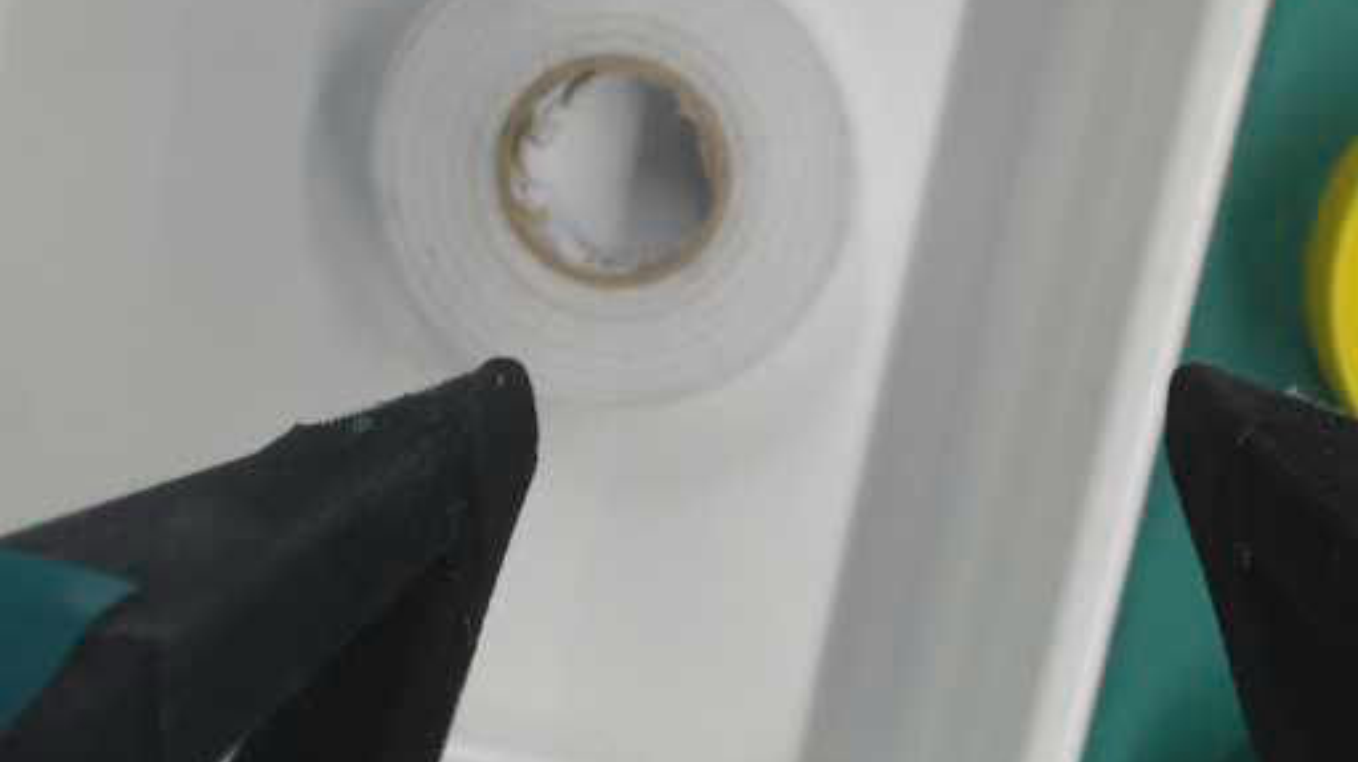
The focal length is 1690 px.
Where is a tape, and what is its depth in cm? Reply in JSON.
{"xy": [617, 173], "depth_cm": 27.4}
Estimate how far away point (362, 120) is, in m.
0.28
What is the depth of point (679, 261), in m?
0.26
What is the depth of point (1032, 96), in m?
0.27
